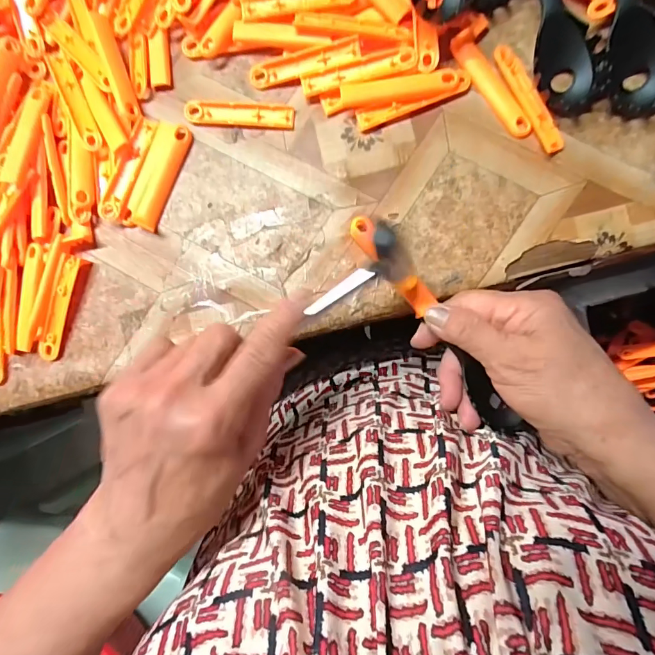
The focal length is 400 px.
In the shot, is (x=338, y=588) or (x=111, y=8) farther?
(x=111, y=8)

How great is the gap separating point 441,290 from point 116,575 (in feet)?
0.800

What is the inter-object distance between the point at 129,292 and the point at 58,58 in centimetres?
17.1

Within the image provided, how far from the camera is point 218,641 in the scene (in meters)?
0.165

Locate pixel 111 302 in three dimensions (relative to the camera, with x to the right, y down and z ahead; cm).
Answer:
(-15.4, -1.8, 28.9)

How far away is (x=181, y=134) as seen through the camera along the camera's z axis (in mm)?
281

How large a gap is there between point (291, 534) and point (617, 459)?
16.8cm

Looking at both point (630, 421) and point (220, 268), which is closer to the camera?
point (630, 421)

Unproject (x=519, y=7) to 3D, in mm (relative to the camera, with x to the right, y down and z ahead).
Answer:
(125, -208, 263)

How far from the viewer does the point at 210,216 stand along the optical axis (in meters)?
0.283

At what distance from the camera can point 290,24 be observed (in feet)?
0.870

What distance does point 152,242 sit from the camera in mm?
285

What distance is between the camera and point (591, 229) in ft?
0.844

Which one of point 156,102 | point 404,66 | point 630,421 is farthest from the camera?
point 156,102

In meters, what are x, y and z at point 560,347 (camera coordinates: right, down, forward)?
(0.121, 0.010, 0.210)

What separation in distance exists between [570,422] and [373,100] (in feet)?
0.740

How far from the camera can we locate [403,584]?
168 mm

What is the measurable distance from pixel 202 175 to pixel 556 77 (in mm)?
242

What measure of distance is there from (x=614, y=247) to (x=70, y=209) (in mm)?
363

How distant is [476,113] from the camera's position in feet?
0.870

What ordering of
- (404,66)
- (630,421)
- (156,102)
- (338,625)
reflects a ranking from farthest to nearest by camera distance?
(156,102) > (404,66) > (630,421) > (338,625)

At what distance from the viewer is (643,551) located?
16.5 centimetres

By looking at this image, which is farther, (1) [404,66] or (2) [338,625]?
(1) [404,66]
